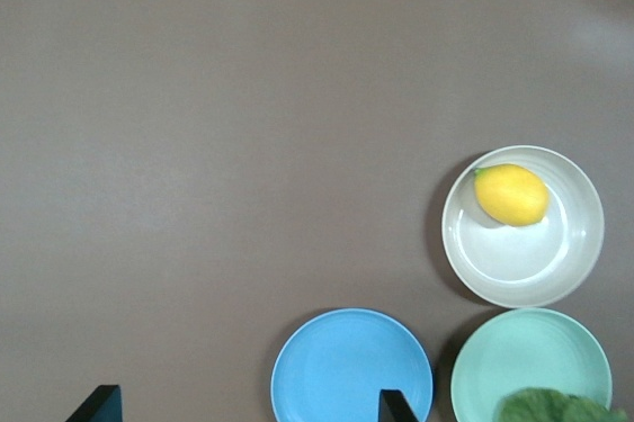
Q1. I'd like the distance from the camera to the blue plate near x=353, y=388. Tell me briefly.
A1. 54.9 cm from the camera.

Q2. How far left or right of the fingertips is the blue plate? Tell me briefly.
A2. Roughly 10.4 cm to the right for the blue plate.

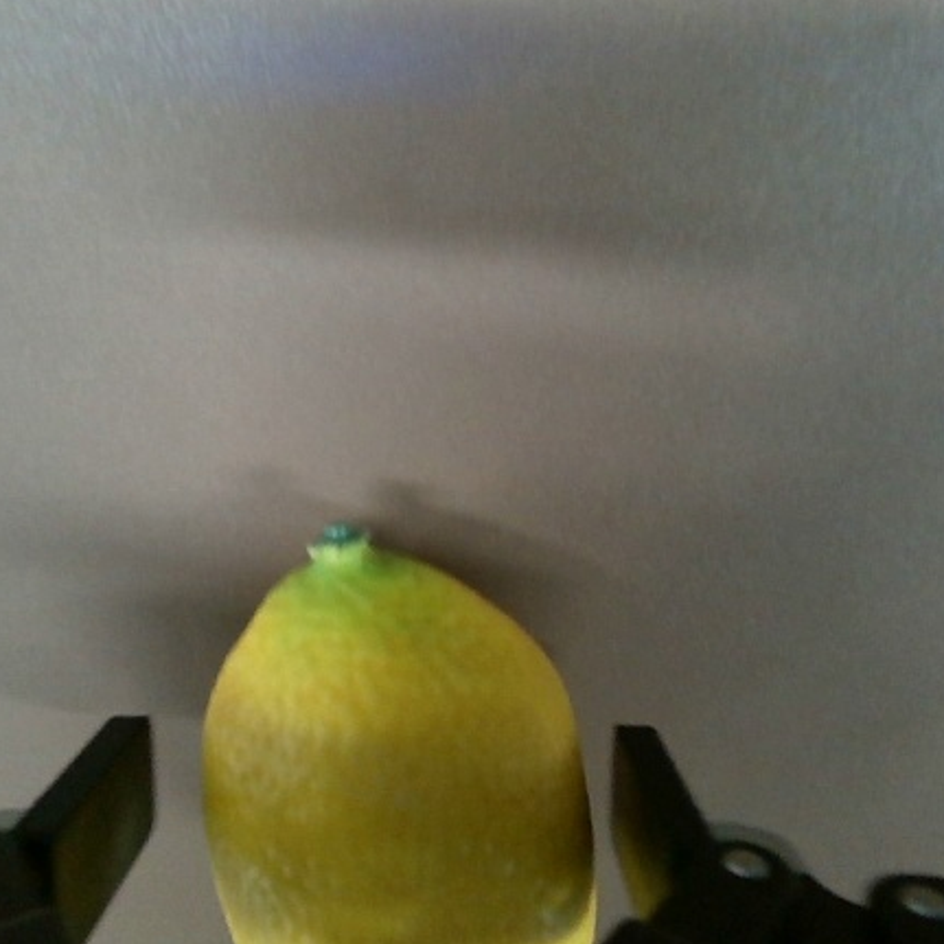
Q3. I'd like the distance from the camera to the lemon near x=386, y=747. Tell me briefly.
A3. 11.2 cm from the camera.

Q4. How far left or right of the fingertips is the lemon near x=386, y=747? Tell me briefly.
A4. Roughly 0.4 cm to the right for the lemon near x=386, y=747.

